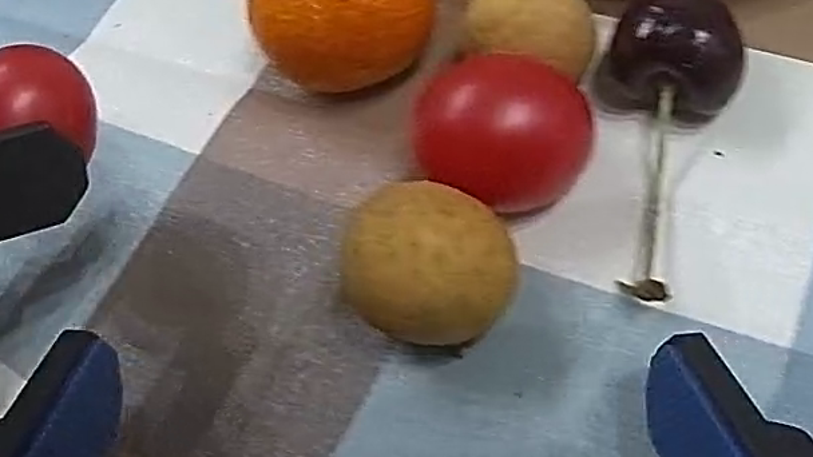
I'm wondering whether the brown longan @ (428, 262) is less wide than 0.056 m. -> yes
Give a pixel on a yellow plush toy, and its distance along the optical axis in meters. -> There isn't a yellow plush toy in this view.
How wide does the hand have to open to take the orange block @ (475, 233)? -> This photo doesn't show any orange block.
